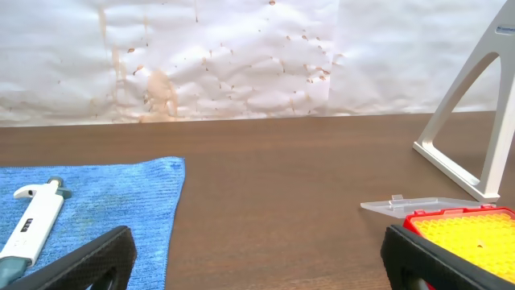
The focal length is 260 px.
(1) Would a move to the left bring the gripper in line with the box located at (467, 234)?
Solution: no
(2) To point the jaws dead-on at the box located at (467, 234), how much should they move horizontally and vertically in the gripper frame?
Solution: 20.3cm to the right, 11.7cm down
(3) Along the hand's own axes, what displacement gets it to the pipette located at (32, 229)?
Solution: 25.8cm to the left, 14.2cm down, 13.2cm forward
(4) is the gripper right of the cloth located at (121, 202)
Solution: yes
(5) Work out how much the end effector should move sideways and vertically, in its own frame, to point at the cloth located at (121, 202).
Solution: 19.7cm to the left, 16.1cm down
